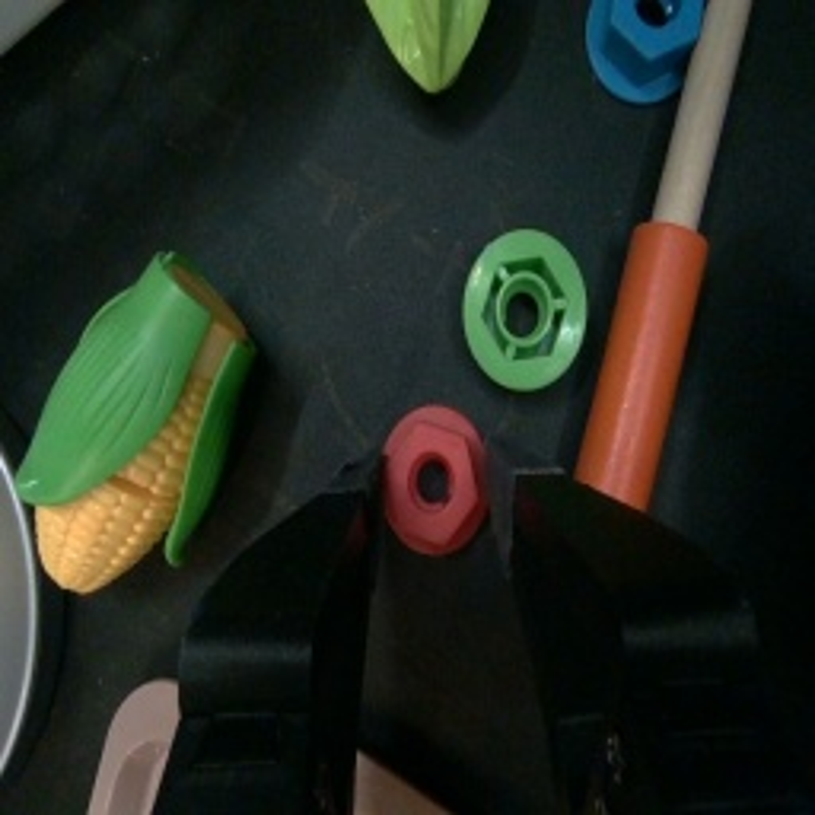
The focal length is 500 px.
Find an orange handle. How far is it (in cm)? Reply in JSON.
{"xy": [654, 329], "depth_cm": 12.8}
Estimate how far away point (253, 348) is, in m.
0.139
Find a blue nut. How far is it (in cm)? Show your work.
Location: (635, 39)
Edge pixels: (587, 52), (689, 52)
Apparent size = 689 − 587 = 102 px
True size ≈ 2.7 cm
Depth = focal length × true size / apparent size = 500 × 2.7 / 102 = 13.2 cm
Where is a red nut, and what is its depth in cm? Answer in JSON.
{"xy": [431, 475], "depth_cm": 14.5}
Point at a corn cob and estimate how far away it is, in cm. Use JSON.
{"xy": [128, 428], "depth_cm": 12.1}
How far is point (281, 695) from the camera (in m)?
0.070
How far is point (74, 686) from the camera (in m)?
0.161
